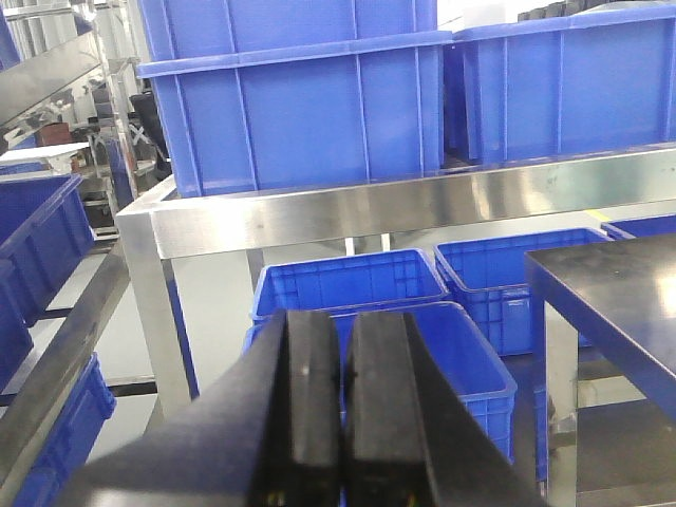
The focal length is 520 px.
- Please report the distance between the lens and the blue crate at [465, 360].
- 100.0cm
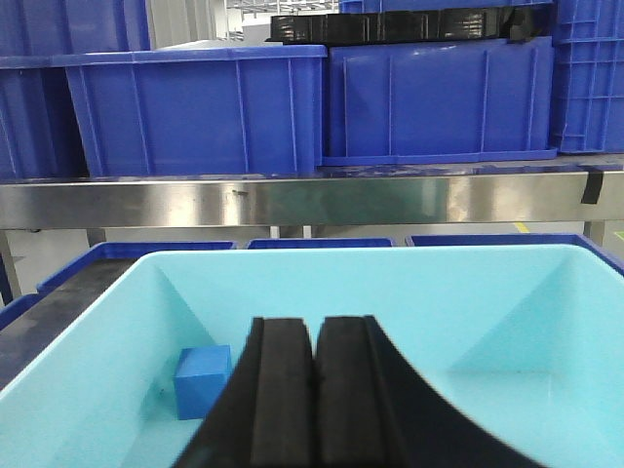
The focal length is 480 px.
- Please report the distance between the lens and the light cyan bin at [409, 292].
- 36.0cm
